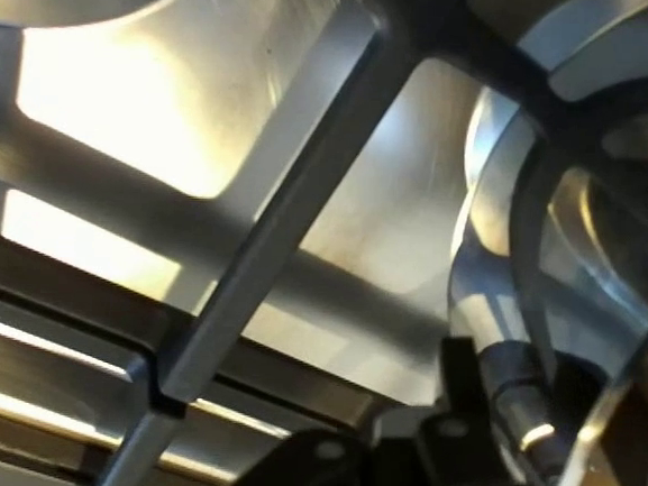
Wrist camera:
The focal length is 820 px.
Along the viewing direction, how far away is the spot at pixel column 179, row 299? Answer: 0.32m
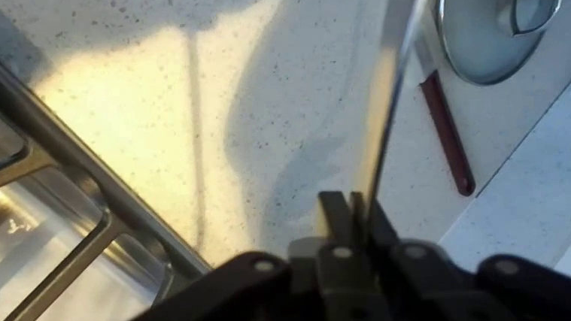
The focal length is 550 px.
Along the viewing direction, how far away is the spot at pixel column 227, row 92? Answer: 0.39m
